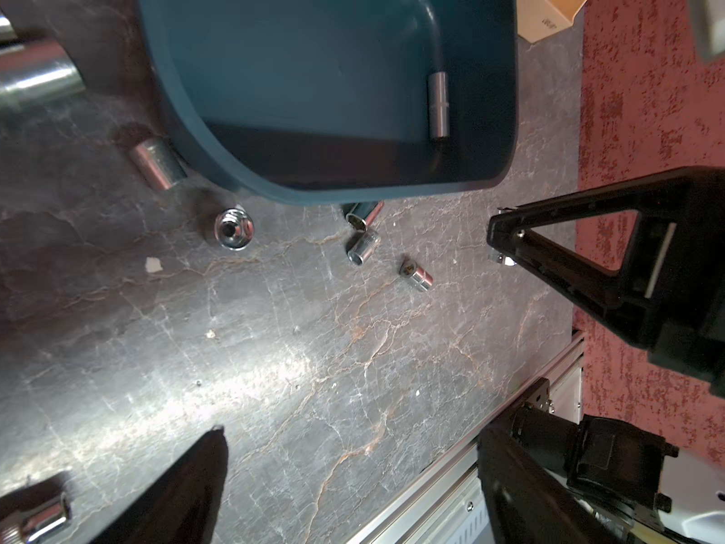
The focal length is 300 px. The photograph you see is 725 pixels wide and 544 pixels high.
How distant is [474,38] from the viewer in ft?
0.80

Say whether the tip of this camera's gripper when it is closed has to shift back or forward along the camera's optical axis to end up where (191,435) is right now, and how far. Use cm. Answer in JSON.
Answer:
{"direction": "forward", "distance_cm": 6.4}

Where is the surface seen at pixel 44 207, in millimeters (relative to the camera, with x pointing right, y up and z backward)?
(-128, 24, -117)

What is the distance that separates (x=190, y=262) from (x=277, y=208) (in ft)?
0.19

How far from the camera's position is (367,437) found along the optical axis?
248mm

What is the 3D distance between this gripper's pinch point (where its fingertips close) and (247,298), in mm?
108

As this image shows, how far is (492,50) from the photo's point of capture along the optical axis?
0.24 m

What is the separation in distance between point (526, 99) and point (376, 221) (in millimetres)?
306

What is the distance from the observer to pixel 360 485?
0.806 ft

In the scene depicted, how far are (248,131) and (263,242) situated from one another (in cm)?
5.8

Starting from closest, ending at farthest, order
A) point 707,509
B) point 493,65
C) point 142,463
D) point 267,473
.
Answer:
1. point 142,463
2. point 267,473
3. point 493,65
4. point 707,509

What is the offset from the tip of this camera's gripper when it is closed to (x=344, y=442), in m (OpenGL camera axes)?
(-0.011, -0.071, -0.136)

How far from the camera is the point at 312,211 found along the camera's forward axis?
0.657 feet

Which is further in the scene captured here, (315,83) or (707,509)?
(707,509)

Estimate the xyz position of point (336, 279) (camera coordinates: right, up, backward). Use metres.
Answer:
(-0.019, -0.005, -0.217)

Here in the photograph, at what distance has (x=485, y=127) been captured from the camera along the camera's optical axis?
253 mm

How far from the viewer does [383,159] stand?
23.4 centimetres

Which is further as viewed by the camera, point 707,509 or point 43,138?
point 707,509

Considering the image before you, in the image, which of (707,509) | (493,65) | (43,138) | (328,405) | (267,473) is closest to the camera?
(43,138)

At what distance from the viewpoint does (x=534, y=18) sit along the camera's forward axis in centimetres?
33.0

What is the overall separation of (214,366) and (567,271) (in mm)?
186

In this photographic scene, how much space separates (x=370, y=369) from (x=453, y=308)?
0.396 feet

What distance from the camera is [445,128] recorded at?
258mm

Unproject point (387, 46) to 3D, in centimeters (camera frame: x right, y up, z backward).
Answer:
(1.8, 15.9, -22.9)

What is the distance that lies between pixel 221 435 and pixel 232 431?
3.80 inches

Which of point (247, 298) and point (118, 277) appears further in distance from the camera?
point (247, 298)

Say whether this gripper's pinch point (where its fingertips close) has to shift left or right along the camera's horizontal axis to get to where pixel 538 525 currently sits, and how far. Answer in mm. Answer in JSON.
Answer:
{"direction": "right", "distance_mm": 41}
